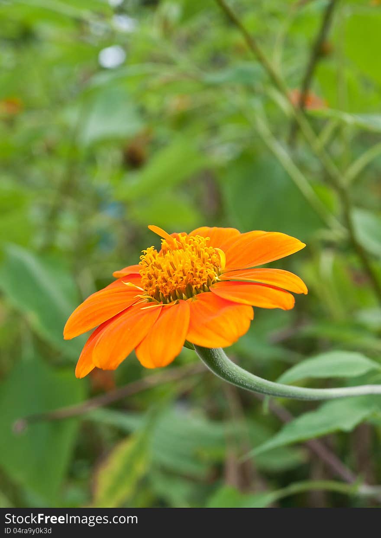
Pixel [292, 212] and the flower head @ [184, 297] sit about 13 cm from each other.
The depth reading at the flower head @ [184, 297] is 24 cm.
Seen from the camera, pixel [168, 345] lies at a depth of 20 cm.
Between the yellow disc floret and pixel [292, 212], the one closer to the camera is the yellow disc floret.
